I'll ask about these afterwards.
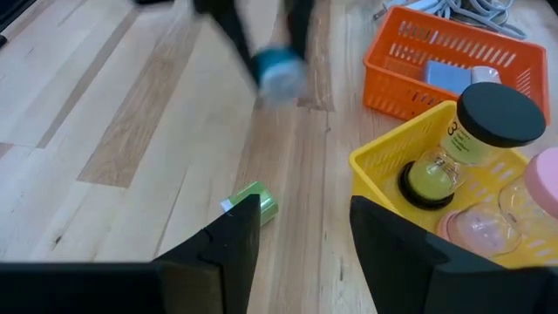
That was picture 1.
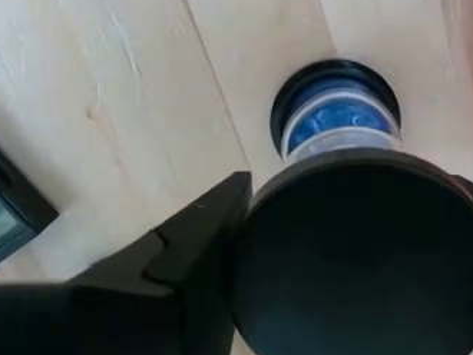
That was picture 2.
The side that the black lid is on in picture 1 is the right.
